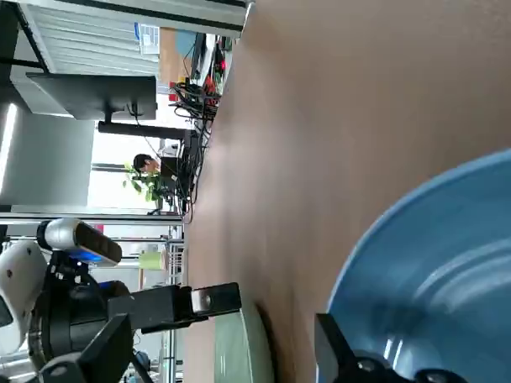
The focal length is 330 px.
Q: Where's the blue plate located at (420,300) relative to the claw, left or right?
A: right
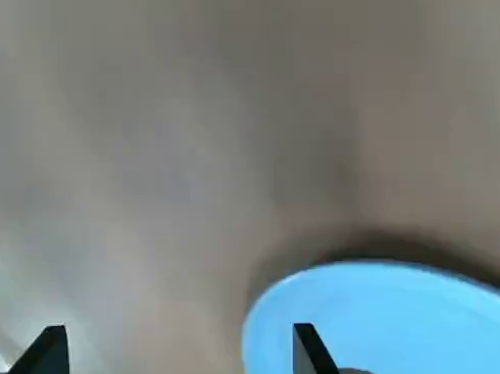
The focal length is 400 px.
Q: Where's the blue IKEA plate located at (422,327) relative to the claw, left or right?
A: right
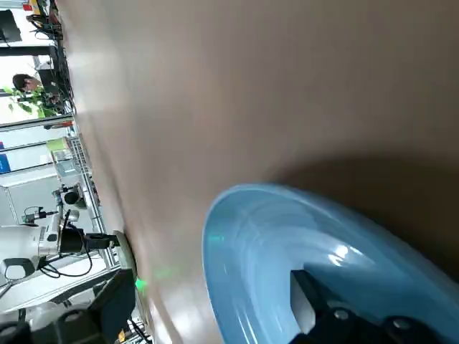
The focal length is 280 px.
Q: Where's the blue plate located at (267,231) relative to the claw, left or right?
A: right
